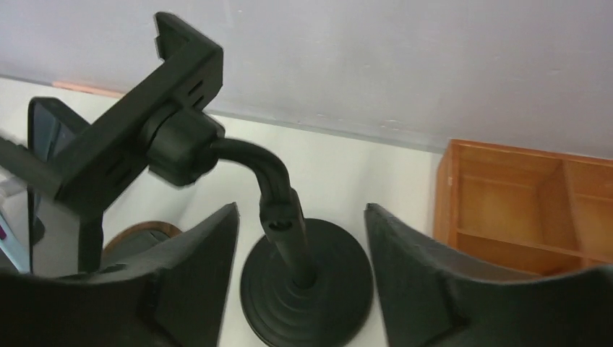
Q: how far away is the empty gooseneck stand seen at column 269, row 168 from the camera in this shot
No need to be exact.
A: about 0.11 meters
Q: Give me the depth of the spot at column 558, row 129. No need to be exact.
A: about 0.28 meters
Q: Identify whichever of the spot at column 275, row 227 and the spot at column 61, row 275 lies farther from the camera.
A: the spot at column 61, row 275
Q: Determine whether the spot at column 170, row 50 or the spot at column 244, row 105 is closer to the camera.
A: the spot at column 170, row 50
